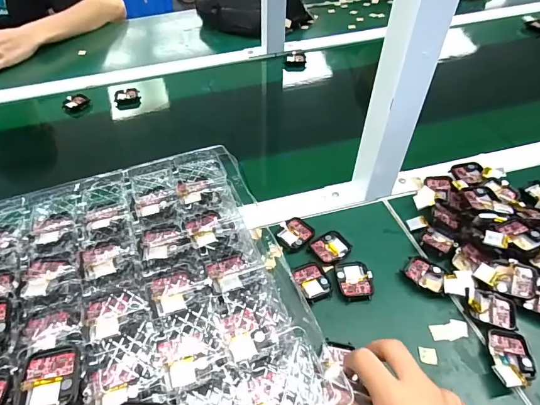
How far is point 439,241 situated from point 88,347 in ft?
1.281

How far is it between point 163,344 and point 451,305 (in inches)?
12.12

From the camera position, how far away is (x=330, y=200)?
0.510 metres

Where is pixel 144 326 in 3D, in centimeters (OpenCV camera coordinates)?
(-9.3, 9.3, 27.2)

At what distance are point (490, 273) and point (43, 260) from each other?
0.443 meters

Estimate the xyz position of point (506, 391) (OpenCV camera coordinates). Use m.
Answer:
(0.210, 0.169, 0.354)

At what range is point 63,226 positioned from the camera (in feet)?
1.126

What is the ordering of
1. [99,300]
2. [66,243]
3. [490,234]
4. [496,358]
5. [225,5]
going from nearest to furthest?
[99,300] → [66,243] → [496,358] → [490,234] → [225,5]

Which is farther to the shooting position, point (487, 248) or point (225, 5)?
point (225, 5)

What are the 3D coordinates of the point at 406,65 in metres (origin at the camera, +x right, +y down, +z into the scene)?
(0.130, -0.131, 0.371)

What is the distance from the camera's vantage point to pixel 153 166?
0.391 metres

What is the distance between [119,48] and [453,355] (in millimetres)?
1048

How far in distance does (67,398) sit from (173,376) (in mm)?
68

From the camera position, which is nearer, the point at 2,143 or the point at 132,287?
the point at 132,287

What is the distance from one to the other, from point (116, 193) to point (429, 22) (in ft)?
1.099

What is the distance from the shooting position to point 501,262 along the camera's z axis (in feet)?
1.408

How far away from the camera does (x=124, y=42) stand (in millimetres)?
1013

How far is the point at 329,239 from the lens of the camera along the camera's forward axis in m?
0.460

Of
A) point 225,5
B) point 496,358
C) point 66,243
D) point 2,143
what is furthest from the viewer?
point 2,143

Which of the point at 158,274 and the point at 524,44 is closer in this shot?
the point at 158,274

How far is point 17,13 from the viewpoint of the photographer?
0.929 metres

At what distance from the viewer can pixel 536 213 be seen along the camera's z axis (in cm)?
47.4

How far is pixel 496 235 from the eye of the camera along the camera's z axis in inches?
16.81
